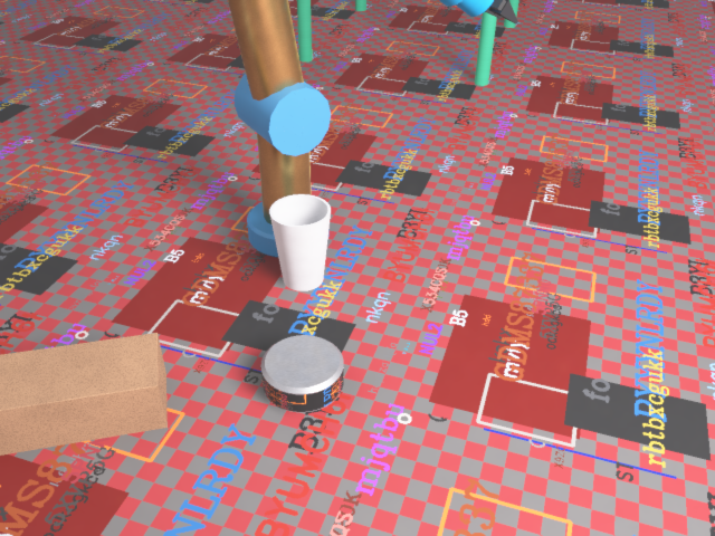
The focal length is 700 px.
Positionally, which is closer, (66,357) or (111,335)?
(66,357)

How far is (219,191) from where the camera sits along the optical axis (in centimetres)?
105.3

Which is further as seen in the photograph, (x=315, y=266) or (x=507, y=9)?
(x=507, y=9)

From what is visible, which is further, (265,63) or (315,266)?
(315,266)

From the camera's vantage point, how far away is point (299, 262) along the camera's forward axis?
32.70 inches

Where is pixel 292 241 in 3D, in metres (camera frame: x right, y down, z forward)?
(-0.076, -0.030, 0.809)

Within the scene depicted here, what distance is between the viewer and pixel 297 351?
2.385 ft

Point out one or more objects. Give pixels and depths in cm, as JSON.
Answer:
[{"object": "can", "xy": [303, 373], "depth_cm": 70.1}, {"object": "cup", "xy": [301, 240], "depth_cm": 80.7}]

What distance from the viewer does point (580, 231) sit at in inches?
38.42

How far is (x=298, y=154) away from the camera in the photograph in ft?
2.753

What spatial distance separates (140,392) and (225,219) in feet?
1.269

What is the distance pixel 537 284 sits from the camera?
2.885 feet

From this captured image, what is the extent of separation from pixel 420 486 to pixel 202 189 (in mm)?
603

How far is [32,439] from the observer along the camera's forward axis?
656mm

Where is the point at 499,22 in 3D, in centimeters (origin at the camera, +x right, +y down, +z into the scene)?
(35.0, -60.3, 171.4)

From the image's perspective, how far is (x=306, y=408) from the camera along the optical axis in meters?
0.697

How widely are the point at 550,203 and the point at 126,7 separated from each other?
1.285 meters

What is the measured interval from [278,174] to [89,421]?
14.45 inches
